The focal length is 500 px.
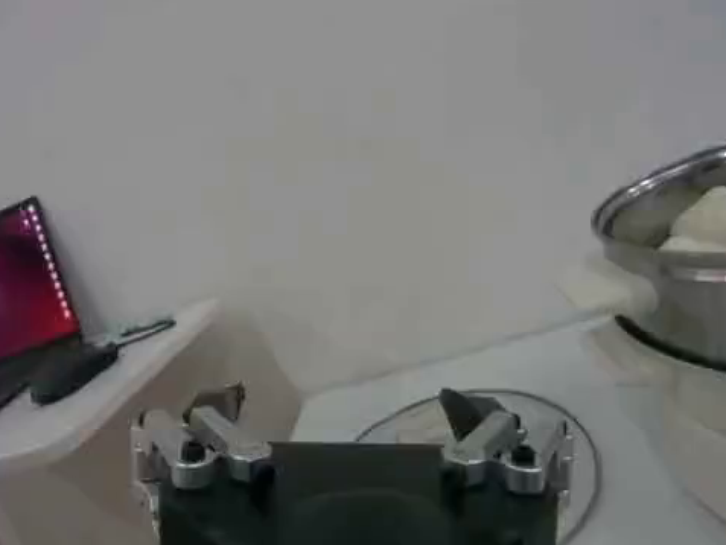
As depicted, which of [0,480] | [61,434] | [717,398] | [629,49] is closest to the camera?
[717,398]

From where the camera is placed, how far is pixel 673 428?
38.0 cm

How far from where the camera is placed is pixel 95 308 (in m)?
0.809

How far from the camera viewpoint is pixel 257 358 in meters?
0.807

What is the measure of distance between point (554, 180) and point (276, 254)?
0.400 m

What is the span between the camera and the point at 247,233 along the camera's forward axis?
29.48 inches

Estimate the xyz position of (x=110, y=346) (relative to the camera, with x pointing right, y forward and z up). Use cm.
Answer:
(-32.8, 62.5, -9.6)

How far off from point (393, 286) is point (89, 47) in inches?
22.32

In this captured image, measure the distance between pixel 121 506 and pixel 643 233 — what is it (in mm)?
980

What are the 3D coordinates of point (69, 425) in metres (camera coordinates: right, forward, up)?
(-0.270, 0.438, -0.141)

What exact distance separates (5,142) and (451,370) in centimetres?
77.5

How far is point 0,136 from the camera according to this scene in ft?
2.447

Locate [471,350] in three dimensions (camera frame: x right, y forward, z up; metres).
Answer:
(0.157, 0.755, -0.115)

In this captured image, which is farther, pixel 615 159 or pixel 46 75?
pixel 46 75

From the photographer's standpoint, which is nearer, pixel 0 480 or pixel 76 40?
pixel 76 40

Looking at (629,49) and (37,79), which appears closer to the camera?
(629,49)

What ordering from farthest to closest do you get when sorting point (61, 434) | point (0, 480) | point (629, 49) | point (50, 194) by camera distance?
1. point (0, 480)
2. point (50, 194)
3. point (629, 49)
4. point (61, 434)

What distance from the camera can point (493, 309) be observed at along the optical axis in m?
0.739

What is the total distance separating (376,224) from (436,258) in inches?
3.82

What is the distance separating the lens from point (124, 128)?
724mm

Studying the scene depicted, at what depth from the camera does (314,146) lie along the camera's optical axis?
2.306 feet

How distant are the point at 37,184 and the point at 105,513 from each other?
0.637 meters

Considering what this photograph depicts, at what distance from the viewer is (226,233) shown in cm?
75.3
